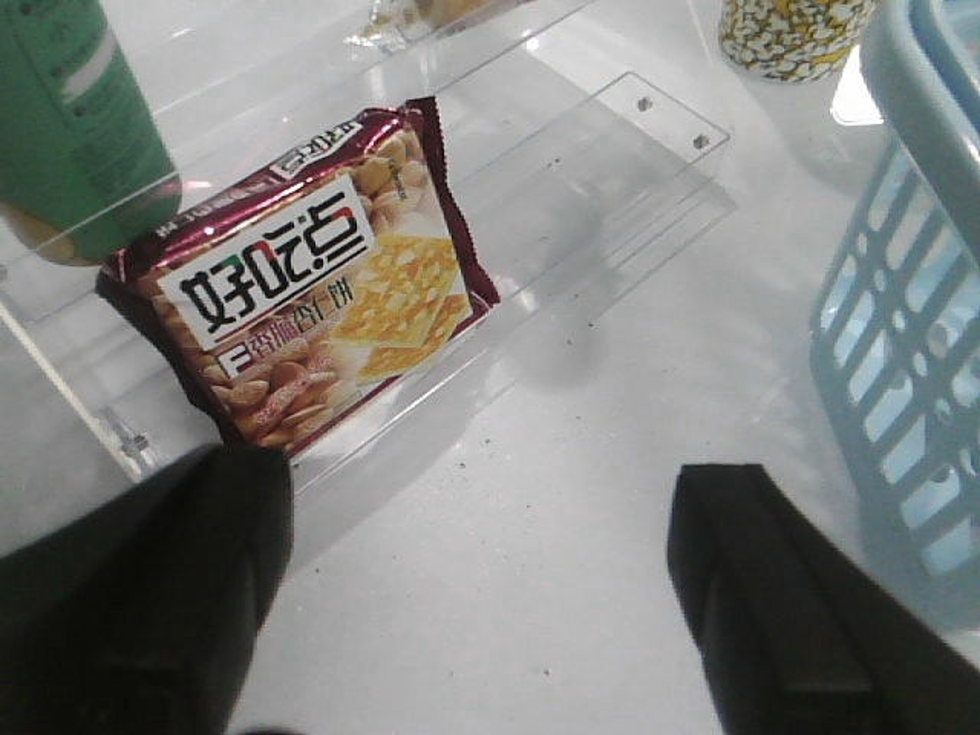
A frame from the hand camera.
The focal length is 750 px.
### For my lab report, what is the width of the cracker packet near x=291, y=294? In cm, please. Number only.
13.6

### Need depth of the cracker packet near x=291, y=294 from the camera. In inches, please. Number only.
11.6

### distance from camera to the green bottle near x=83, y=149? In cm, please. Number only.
25.4

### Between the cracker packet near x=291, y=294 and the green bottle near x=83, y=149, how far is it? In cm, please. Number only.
8.5

